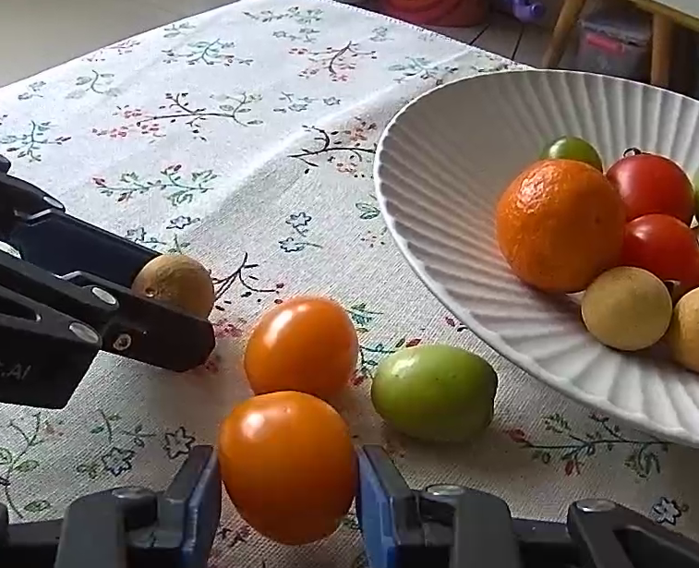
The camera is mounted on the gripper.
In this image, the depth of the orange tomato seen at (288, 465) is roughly 13.4 cm.
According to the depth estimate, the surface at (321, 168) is 28.7 cm from the camera.
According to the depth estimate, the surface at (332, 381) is 18.3 cm from the camera.
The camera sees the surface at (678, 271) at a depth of 19.9 cm.
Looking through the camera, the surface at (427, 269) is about 18.0 cm away.
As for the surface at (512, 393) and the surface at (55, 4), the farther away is the surface at (55, 4).
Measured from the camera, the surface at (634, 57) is 109.1 cm away.
